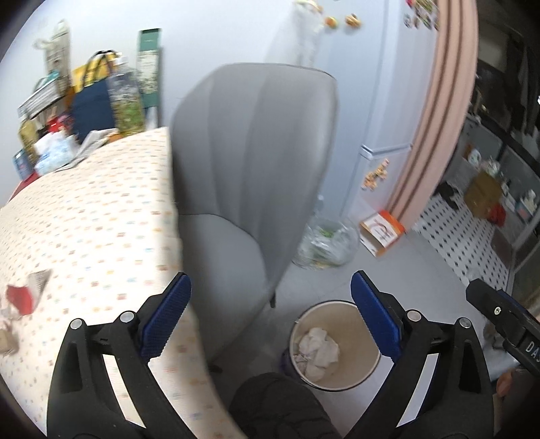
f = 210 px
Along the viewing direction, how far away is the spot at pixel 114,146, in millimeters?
383 mm
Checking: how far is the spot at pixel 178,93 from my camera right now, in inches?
29.9 in
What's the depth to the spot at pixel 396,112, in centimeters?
66.7 cm
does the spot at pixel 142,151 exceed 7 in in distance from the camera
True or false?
true
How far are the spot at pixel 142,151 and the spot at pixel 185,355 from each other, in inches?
15.6 in
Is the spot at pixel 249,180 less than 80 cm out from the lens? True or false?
true
